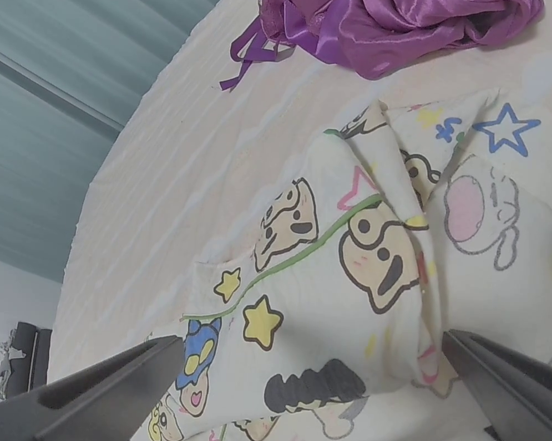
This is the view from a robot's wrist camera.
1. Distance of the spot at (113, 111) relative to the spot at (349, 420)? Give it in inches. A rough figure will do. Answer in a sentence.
The distance from the spot at (349, 420) to the spot at (113, 111) is 67 inches.
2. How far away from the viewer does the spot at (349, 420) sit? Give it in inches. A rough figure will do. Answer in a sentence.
The z-distance from the camera to the spot at (349, 420) is 4 inches.
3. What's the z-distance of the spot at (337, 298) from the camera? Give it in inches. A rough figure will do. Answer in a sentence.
The spot at (337, 298) is at a depth of 4 inches.
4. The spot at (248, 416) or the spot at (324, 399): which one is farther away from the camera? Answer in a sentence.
Comparing the spot at (324, 399) and the spot at (248, 416), the more distant object is the spot at (248, 416).
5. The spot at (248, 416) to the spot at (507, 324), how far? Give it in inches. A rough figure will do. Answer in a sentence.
The direct distance between the spot at (248, 416) and the spot at (507, 324) works out to 5 inches.
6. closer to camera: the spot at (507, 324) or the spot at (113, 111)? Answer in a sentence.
In this photo, of the spot at (507, 324) and the spot at (113, 111), the one closer to the camera is the spot at (507, 324).
